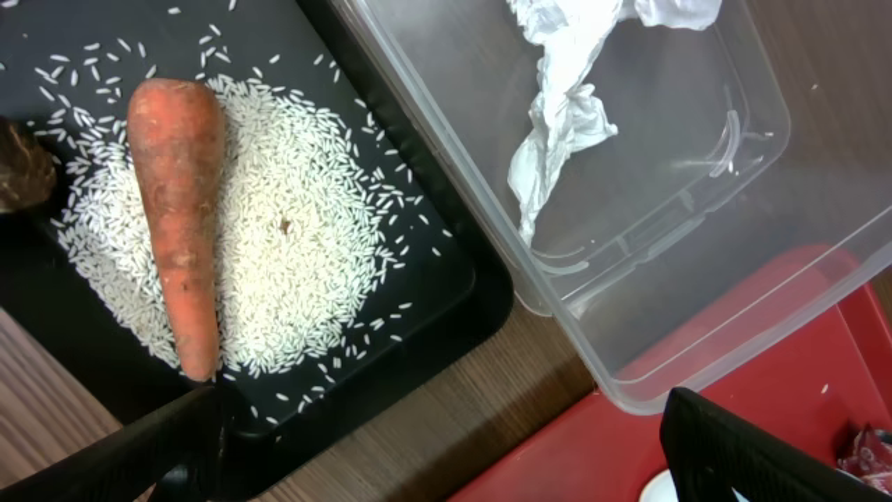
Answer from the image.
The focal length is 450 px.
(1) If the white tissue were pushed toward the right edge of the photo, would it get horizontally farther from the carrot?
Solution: yes
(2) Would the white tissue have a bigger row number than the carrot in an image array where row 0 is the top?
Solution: no
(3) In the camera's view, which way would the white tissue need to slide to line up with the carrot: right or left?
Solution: left
